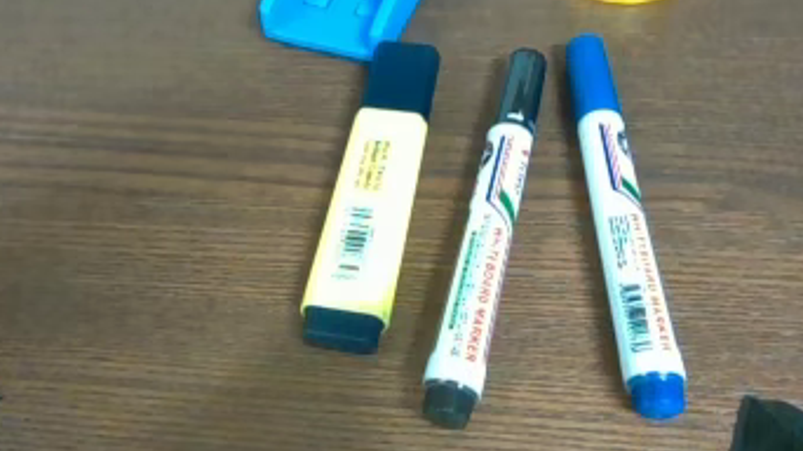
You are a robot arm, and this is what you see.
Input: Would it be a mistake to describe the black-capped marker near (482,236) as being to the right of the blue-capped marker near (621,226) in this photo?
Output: yes
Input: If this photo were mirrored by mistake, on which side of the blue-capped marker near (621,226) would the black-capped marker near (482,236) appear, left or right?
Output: right
